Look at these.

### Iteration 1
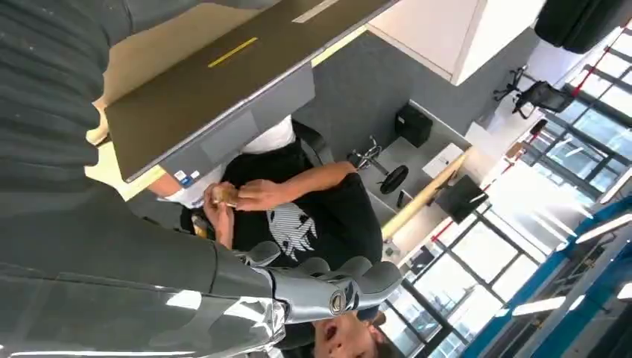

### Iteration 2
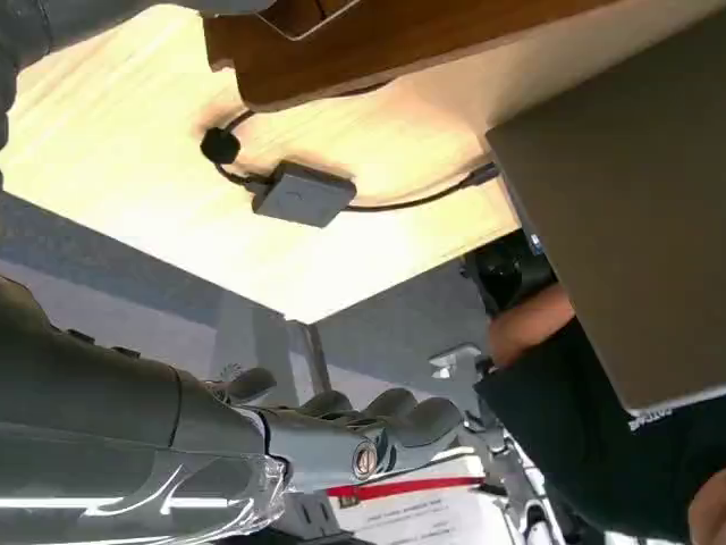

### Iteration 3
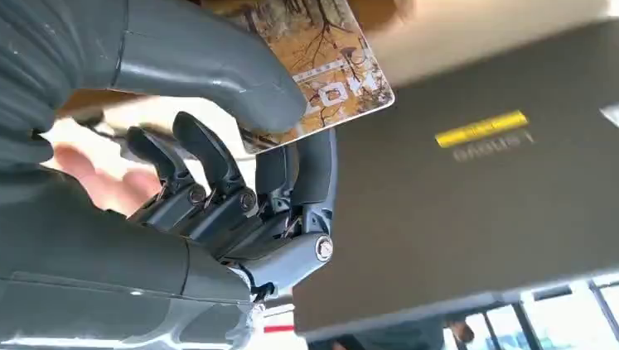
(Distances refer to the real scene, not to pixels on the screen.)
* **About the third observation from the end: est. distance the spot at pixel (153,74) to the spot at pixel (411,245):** 2.83 m
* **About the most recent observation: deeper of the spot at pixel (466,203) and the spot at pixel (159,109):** The spot at pixel (159,109)
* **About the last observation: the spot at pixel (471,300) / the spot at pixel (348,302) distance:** 0.08 m
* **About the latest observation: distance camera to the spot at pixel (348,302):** 0.24 m
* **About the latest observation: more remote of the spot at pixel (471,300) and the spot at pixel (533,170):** The spot at pixel (533,170)
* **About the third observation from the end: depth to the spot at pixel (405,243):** 2.97 m
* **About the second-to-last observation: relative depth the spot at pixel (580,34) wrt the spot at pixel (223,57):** 0.18 m
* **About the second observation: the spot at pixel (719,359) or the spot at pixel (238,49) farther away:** The spot at pixel (719,359)
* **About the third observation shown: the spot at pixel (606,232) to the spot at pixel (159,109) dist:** 0.38 m
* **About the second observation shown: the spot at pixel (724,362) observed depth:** 0.19 m
